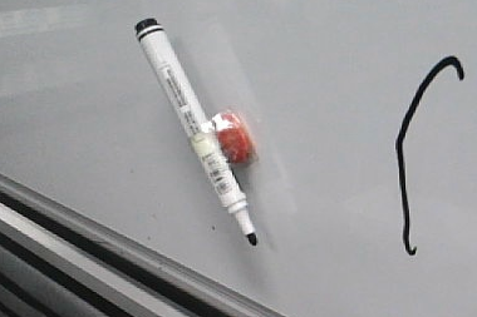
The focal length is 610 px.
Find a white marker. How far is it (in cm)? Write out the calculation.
Position in the image: (155, 41)
Edge pixels: (143, 20), (255, 244)
Span in pixels = sqrt((255 - 143)**2 + (244 - 20)**2) = 250 px
Physical span ~ 13.8 cm
Distance from the camera = focal length * physical span / span in pixels = 610 * 13.8 / 250 = 33.7 cm
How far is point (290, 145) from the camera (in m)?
0.332
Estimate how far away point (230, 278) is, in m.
0.410
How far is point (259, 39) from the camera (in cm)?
32.2
